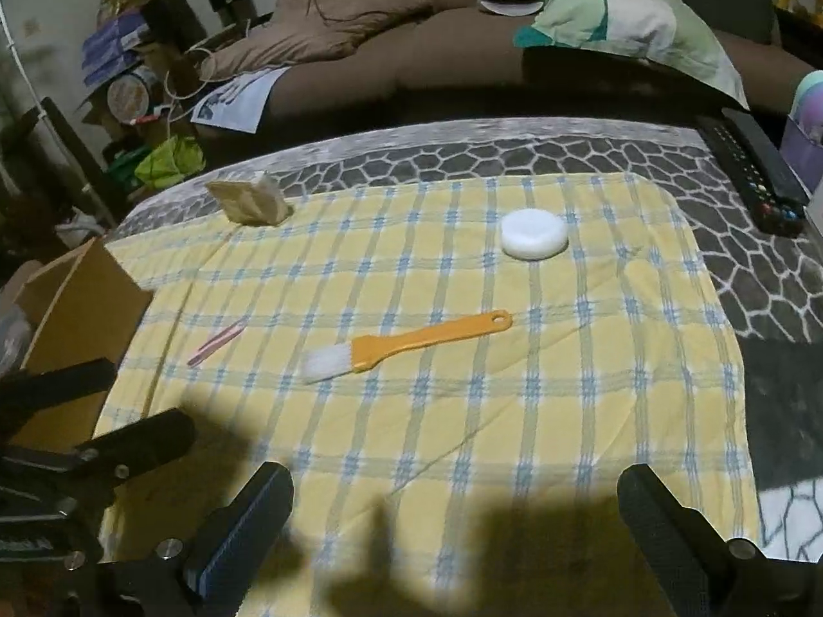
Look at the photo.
To slide the tan wrapped packet near (249,198) toward the black remote, which way do I push it, right or left, from the camera's view?
Right.

In this frame rotated by 180 degrees, is the black remote to the left or right of the tan wrapped packet near (249,198)?
Left.

